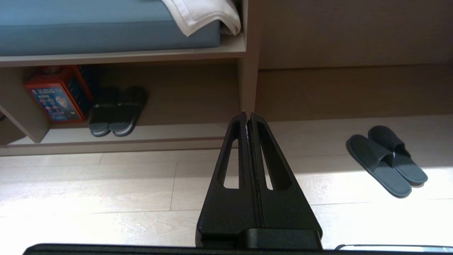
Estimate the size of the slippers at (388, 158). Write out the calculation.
Physical size: about 17.9 cm
Opposite edges: (371, 175), (404, 143)
Apparent size = sqrt((404 - 371)^2 + (175 - 143)^2) = 46 px
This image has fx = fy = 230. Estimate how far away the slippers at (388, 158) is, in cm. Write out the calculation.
Depth = focal length * physical size / apparent size = 230 * 17.9 / 46 = 89.5 cm
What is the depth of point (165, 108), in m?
0.994
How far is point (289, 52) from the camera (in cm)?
121.5
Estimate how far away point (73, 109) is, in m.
0.898
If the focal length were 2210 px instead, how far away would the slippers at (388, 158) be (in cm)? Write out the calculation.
Depth = focal length * physical size / apparent size = 2210 * 17.9 / 46 = 860.0 cm
